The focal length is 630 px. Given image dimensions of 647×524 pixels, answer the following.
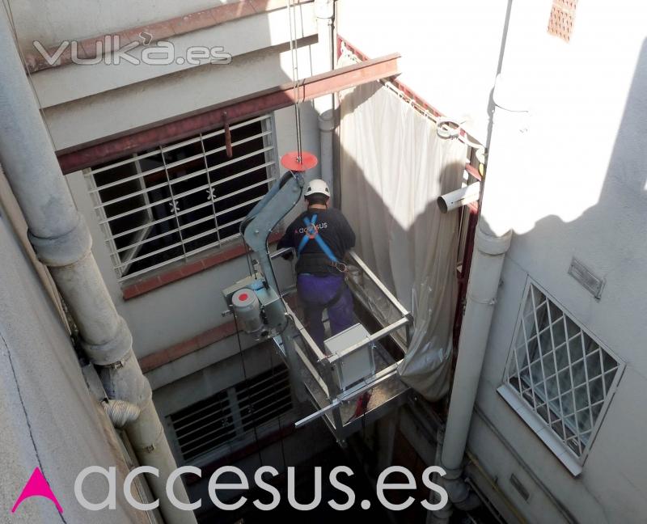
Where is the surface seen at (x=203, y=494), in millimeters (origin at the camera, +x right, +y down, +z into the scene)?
(-2038, 3945, 10766)

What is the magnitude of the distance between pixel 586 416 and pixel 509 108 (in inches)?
116

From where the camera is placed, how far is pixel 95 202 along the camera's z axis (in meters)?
7.34

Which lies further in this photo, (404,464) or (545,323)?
(404,464)

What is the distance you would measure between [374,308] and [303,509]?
4624 millimetres

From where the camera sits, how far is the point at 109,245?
25.3 ft

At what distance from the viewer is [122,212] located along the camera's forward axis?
26.6 feet

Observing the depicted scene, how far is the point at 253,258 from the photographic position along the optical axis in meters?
8.09

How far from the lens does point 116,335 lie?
4957 mm

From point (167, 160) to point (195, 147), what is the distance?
0.45 m

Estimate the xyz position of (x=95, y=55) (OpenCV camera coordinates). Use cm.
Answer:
(-228, -207, 636)

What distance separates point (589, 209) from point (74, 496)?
4.02m

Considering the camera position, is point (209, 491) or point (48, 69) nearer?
point (48, 69)

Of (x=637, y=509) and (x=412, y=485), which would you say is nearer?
(x=637, y=509)

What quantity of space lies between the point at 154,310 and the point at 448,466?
427 cm

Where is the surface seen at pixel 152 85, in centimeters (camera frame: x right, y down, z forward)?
(-187, -194, 695)

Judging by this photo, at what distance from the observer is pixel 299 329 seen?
293 inches

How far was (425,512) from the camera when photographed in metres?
9.55

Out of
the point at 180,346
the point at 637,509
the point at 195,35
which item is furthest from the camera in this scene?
the point at 180,346

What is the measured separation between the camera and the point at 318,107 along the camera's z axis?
320 inches

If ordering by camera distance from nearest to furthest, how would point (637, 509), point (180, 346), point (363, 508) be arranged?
point (637, 509), point (180, 346), point (363, 508)

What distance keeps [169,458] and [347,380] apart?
2284mm

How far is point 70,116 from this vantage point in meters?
6.69
